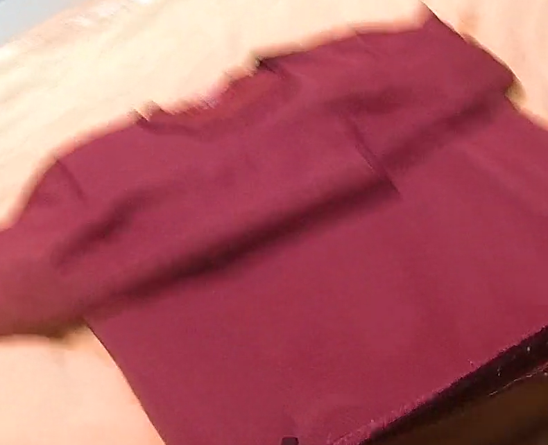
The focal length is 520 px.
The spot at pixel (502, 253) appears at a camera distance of 31.1 cm.
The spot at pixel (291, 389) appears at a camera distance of 26.8 cm.
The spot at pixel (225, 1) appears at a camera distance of 77.0 cm.
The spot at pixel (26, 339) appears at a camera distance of 34.4 cm.
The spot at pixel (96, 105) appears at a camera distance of 59.5 cm.
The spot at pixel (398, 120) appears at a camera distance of 42.7 cm.
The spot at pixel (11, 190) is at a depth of 50.6 cm.
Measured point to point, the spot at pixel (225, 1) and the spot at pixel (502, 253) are 63.1 cm apart.
